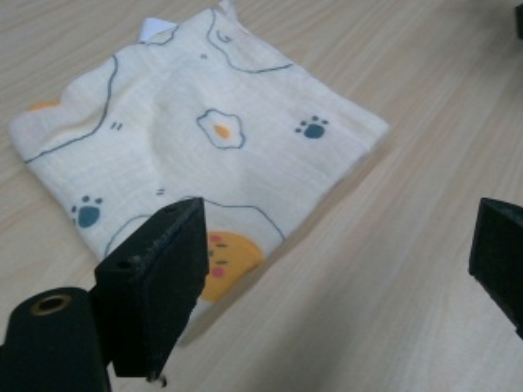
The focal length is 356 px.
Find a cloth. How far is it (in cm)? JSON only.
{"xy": [200, 139], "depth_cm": 18.7}
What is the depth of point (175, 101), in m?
0.197
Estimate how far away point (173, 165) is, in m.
0.177
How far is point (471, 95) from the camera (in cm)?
24.3
